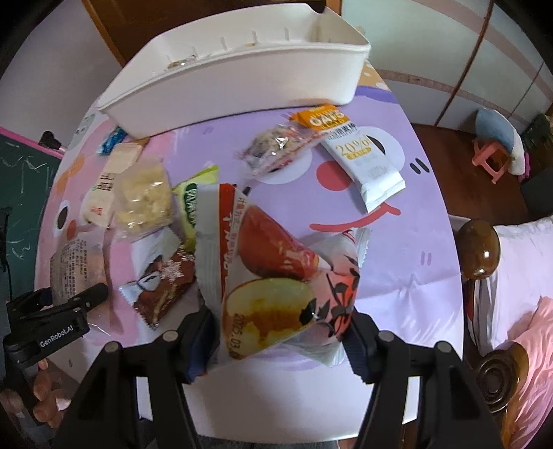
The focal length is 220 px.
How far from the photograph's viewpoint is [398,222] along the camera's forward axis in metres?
0.16

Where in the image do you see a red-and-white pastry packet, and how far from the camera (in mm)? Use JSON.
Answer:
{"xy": [273, 277], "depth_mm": 75}

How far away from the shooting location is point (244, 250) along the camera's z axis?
0.08m

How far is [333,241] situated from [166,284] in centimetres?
13.5

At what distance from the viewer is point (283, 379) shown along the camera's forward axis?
13.3cm

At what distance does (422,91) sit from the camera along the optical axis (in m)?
0.76

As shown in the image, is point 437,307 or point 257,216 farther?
point 437,307

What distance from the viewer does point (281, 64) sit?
15.7 centimetres

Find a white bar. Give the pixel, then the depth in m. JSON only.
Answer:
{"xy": [368, 165], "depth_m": 0.165}

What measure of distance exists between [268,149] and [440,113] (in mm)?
1377

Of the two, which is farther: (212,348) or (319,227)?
(319,227)

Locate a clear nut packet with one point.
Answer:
[280,147]

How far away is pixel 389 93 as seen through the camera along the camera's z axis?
222 millimetres

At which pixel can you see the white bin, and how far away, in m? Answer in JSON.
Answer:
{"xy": [242, 70], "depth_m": 0.161}

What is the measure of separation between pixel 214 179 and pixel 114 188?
0.11 metres

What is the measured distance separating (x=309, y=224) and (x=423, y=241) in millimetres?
106

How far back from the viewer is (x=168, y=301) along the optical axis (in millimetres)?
152

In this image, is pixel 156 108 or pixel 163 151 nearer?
pixel 156 108

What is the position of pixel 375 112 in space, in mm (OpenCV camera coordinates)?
(116, -134, 209)

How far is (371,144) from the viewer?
0.17 meters

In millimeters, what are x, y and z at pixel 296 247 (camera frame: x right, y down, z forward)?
(8, 9, 81)
